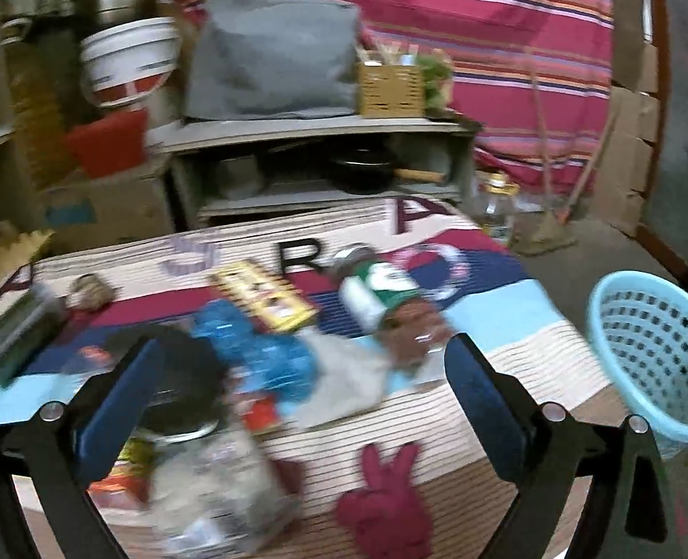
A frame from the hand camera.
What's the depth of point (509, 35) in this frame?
0.982 meters.
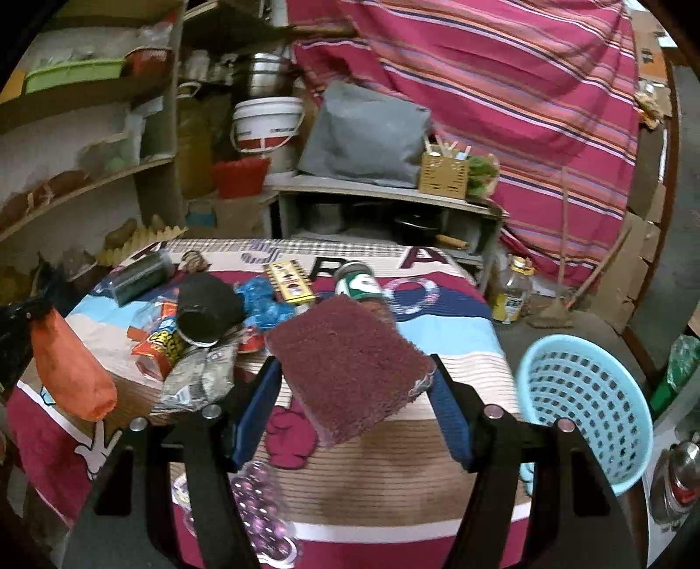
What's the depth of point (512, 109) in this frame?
0.831 meters.
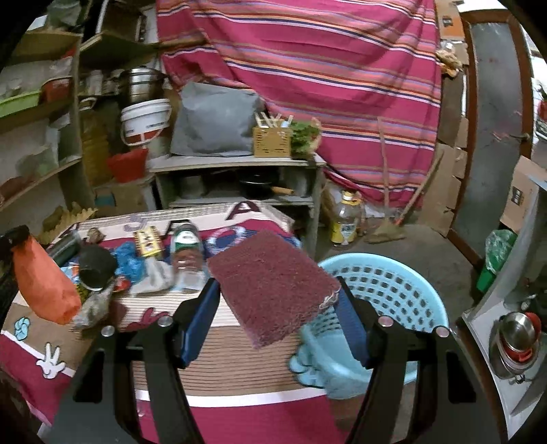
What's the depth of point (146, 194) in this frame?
0.763 meters.
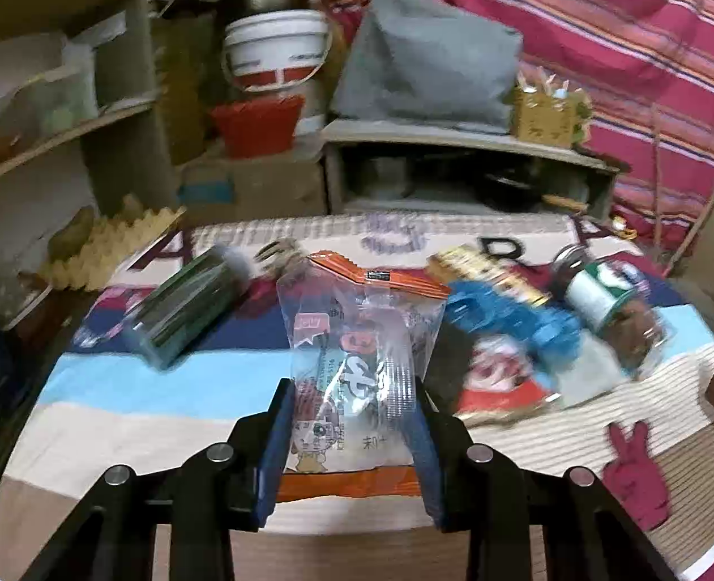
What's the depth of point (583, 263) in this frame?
0.292 meters.
